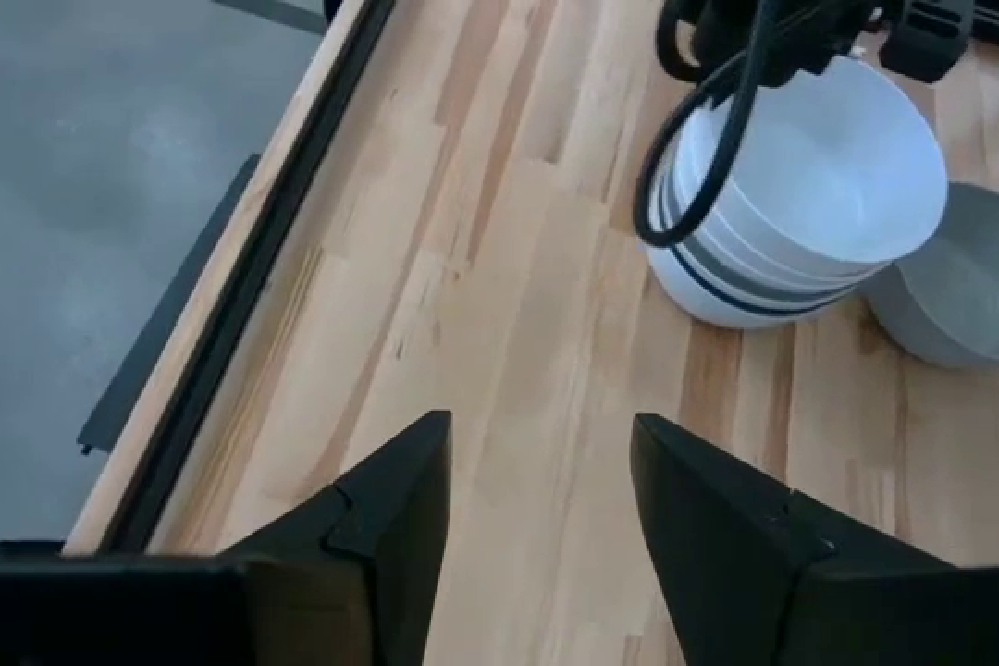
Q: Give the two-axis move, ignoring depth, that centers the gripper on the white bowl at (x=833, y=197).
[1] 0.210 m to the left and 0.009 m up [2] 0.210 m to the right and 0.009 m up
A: 2
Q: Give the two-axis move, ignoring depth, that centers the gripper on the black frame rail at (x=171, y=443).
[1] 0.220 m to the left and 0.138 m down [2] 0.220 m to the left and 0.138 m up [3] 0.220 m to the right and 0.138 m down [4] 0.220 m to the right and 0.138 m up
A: 1
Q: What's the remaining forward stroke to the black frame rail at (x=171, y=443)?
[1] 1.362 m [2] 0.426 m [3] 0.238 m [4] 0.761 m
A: 3
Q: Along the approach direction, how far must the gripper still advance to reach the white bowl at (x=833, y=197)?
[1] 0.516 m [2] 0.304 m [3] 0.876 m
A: 2
